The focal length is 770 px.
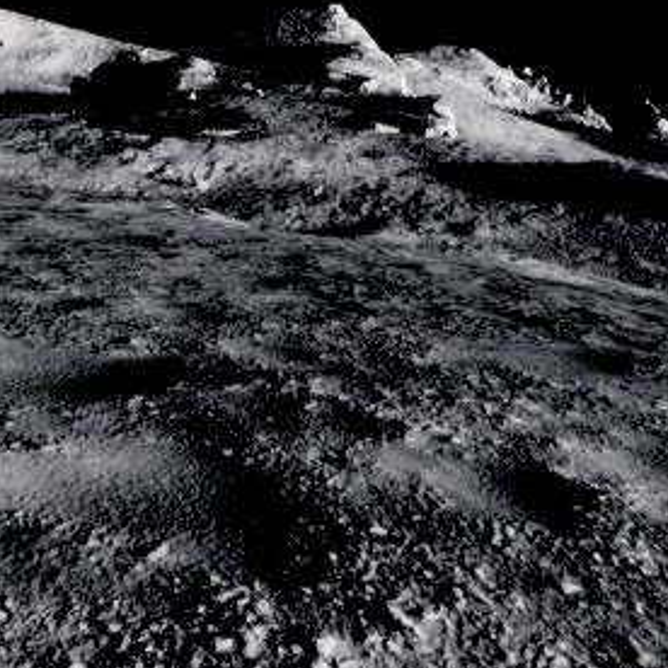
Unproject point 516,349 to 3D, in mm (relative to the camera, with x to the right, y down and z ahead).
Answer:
(1417, 137, 6499)

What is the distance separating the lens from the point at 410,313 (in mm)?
8102

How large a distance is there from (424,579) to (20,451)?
1288 mm

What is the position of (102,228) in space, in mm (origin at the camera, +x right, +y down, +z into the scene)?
(-4166, -1869, 13418)

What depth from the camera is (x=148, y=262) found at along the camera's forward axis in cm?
959

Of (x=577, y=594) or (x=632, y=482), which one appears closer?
(x=577, y=594)

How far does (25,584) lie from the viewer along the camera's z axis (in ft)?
5.00

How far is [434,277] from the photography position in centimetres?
1270

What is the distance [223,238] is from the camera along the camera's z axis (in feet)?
49.8

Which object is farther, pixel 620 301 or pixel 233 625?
pixel 620 301

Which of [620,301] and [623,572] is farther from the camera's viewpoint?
[620,301]

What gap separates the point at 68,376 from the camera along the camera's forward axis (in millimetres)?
3505

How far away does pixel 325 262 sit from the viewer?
503 inches

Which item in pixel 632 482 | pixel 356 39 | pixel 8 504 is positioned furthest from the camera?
pixel 356 39

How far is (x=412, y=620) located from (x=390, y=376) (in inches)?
114

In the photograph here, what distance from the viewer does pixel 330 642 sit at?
1568mm

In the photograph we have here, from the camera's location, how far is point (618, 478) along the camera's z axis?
3.20 m

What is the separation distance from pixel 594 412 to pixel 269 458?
7.52ft

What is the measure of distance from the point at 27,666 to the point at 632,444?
3.18m

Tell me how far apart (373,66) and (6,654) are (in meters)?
72.1

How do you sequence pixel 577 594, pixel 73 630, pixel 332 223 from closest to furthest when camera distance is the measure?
pixel 73 630
pixel 577 594
pixel 332 223

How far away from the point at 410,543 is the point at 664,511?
3.69 feet

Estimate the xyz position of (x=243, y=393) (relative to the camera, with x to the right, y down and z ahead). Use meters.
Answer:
(-0.45, 0.29, 3.70)
